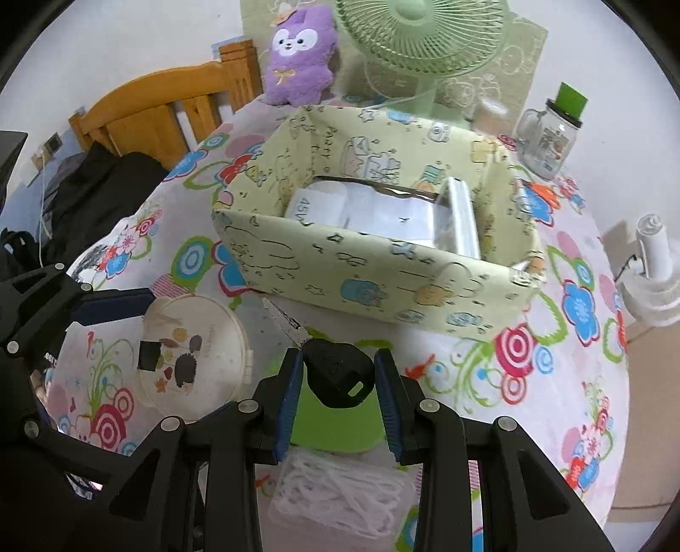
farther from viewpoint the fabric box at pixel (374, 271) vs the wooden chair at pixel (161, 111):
The wooden chair
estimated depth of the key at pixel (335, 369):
4.7 inches
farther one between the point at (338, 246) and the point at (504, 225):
The point at (504, 225)
